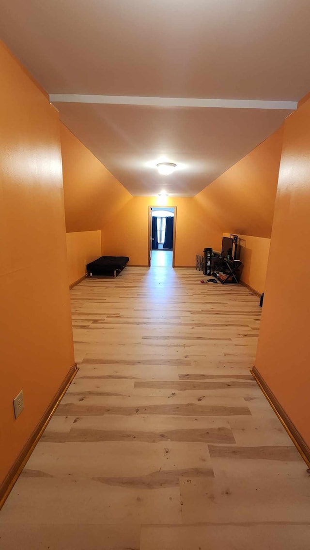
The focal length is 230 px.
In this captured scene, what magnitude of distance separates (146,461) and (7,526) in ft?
2.43

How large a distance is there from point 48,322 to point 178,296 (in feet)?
10.7

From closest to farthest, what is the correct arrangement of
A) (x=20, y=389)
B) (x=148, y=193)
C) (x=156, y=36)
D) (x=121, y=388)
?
(x=156, y=36), (x=20, y=389), (x=121, y=388), (x=148, y=193)

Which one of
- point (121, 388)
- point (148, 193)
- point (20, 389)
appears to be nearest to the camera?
point (20, 389)

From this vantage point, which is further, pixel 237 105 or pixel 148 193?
pixel 148 193

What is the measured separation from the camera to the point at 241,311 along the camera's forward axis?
3959 millimetres

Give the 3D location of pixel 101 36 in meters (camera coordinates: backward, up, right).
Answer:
(-1.12, 1.18, -0.26)

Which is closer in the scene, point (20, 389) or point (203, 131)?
point (20, 389)

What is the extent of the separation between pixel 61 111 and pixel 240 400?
9.21 feet

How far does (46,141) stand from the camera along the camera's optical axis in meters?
1.61

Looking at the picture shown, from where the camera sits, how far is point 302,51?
3.88 feet

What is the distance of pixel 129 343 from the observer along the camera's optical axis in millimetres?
2818

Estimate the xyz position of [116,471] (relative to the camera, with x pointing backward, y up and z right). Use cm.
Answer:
(-137, -119, -23)

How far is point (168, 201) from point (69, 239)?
3695 millimetres

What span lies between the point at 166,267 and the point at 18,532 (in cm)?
695

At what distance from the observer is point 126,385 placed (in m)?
2.08

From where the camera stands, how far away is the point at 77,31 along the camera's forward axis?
1.10 m

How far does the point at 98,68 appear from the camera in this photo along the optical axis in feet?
4.42

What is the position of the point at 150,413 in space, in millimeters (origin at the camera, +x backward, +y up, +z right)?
(-1794, -1092, -36)

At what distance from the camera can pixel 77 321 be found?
11.3ft

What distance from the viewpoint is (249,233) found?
5.33 meters

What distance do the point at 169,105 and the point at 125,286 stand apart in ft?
13.6

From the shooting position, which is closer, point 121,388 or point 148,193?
point 121,388
